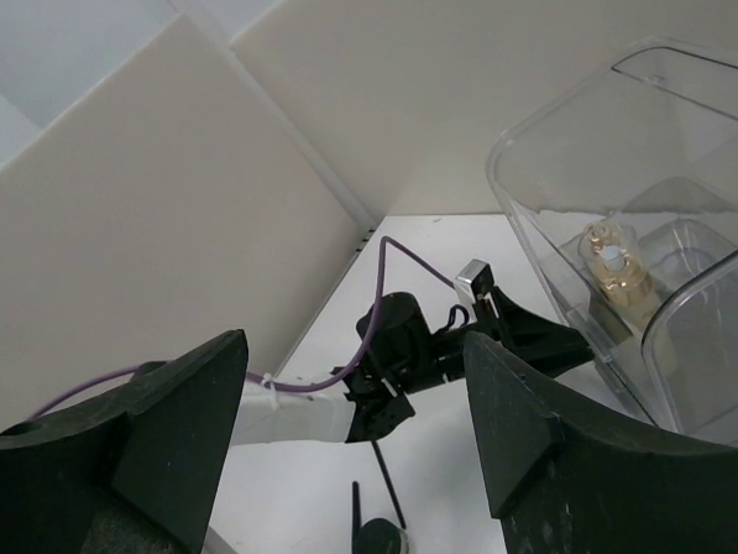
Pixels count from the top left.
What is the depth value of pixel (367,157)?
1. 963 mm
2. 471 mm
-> 1. 963 mm
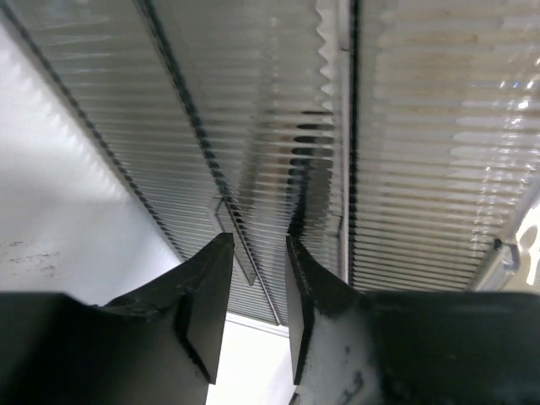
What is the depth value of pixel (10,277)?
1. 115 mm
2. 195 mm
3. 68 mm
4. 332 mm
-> 1. 115 mm
